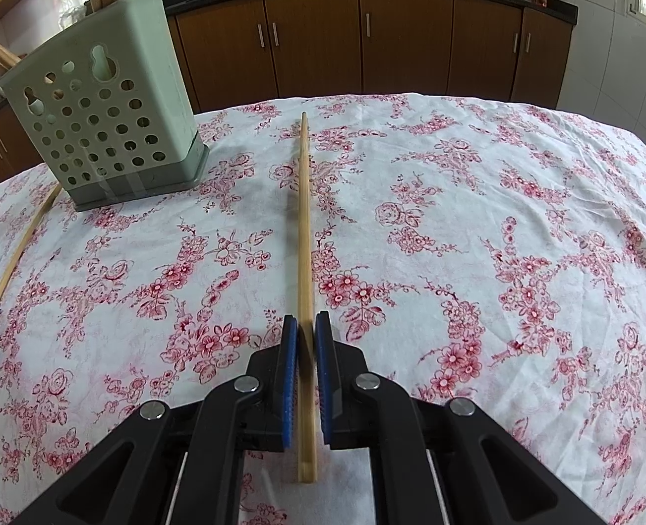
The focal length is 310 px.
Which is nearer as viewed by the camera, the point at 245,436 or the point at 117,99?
the point at 245,436

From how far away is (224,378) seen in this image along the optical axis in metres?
0.120

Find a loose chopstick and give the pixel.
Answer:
(17, 258)

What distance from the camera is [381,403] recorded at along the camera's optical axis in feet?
0.227

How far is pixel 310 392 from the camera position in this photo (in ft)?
0.368

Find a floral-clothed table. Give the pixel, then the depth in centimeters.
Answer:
[530, 233], 16.2 centimeters

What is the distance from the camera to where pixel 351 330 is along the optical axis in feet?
0.434

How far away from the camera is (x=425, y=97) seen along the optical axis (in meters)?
0.282

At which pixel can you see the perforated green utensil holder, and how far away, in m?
[104,124], 0.149 m

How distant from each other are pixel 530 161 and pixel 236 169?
0.810 ft

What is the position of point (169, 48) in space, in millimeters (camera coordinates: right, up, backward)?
(-100, 141, -147)

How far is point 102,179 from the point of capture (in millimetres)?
184

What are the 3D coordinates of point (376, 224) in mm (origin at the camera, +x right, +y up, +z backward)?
(30, 22, -172)

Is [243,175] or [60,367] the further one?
[243,175]

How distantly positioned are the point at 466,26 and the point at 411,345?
1.459 metres

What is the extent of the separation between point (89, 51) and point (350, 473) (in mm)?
246

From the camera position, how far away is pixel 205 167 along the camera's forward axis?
218 millimetres

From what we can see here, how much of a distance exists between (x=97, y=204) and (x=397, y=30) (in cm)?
130.3

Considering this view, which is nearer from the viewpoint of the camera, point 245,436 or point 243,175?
point 245,436

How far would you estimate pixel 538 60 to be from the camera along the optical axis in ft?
3.261
